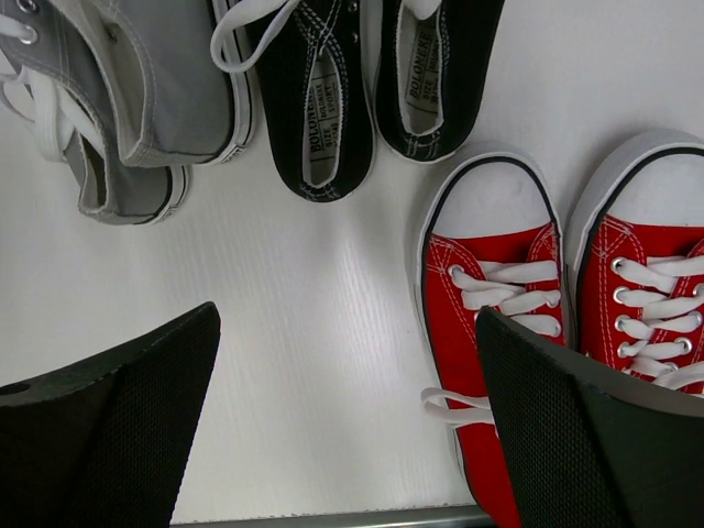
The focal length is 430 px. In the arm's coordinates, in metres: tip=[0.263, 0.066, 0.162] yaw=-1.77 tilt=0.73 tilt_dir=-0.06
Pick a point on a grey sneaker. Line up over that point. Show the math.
Grey sneaker: pixel (72, 125)
Going straight down, the gripper lands at: (376, 257)
Error right in the picture ≈ -0.174 m
Error up in the picture ≈ 0.080 m
Picture right, in the arm's axes = (cos(yaw), sin(yaw)) = (cos(-1.77), sin(-1.77)) = (-0.198, -0.980)
Picture up, in the arm's axes = (-sin(yaw), cos(yaw)) = (0.980, -0.198)
Move = error right × picture right + error up × picture up = -0.174 × (-0.198, -0.980) + 0.080 × (0.980, -0.198) = (0.113, 0.155) m
Target = tip + move = (0.263, 0.066) + (0.113, 0.155) = (0.376, 0.221) m
Distance to move = √(0.113² + 0.155²) = 0.192 m
Lined up before the move (within 0.02 m)? 0.192 ≥ 0.02, so no
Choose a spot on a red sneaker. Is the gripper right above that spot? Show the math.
Red sneaker: pixel (487, 250)
Going straight down, the gripper lands at: (376, 257)
Error right in the picture ≈ 0.066 m
Error up in the picture ≈ 0.011 m
Picture right, in the arm's axes = (cos(yaw), sin(yaw)) = (cos(-1.77), sin(-1.77)) = (-0.198, -0.980)
Picture up, in the arm's axes = (-sin(yaw), cos(yaw)) = (0.980, -0.198)
Move = error right × picture right + error up × picture up = 0.066 × (-0.198, -0.980) + 0.011 × (0.980, -0.198) = (-0.002, -0.067) m
Target = tip + move = (0.263, 0.066) + (-0.002, -0.067) = (0.261, -0.001) m
Distance to move = √((-0.002)² + (-0.067)²) = 0.067 m
Lined up (within 0.02 m)? 0.067 ≥ 0.02, so no
